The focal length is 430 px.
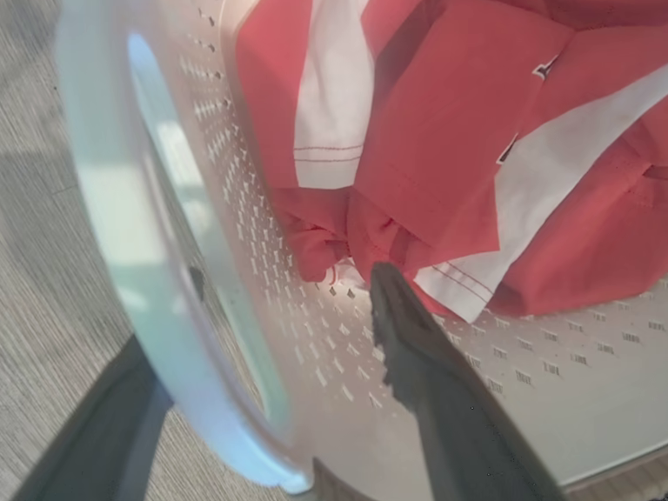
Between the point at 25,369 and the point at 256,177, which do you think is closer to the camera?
the point at 256,177

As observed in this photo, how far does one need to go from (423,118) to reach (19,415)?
0.935 ft

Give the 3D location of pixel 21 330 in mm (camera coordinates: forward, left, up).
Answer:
(232, 179, -47)

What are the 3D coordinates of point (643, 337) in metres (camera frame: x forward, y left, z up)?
(0.175, -0.120, -0.034)

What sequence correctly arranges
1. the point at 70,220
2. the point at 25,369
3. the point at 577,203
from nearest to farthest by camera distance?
1. the point at 577,203
2. the point at 70,220
3. the point at 25,369

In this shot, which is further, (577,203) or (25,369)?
(25,369)

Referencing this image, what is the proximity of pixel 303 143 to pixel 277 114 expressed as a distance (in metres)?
0.015

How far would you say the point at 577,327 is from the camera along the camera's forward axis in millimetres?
190

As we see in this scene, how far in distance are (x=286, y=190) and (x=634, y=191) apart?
0.154m

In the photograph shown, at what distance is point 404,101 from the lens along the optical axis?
0.526 feet

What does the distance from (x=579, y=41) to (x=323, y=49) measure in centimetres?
8.9

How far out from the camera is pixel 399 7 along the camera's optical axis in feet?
0.476

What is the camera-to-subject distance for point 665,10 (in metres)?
0.150

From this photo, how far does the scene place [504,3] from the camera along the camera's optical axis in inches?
5.99

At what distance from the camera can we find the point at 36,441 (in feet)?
0.844

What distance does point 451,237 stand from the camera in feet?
0.549

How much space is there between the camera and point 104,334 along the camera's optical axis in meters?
0.244

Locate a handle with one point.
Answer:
[127,210]
